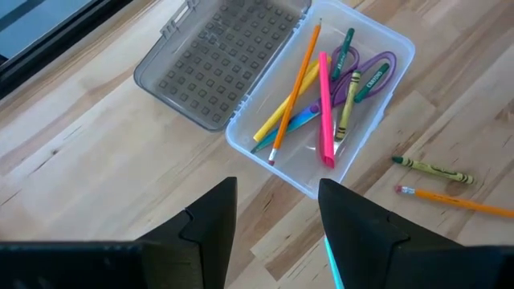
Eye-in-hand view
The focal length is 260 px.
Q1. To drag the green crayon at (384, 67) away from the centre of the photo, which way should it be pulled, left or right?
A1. right

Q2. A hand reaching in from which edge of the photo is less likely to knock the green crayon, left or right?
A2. left

